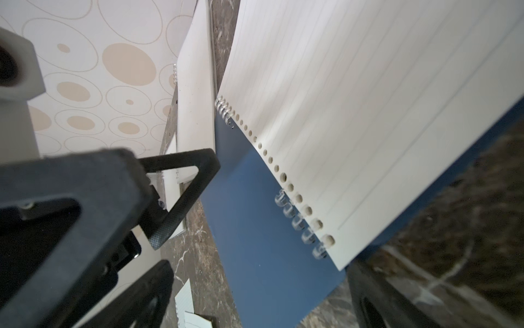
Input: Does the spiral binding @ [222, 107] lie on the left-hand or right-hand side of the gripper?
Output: left
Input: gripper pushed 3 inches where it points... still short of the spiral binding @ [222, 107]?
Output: yep
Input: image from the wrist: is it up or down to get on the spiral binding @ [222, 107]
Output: up
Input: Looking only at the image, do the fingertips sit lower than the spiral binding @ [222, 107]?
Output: yep
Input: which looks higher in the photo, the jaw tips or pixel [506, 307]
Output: the jaw tips
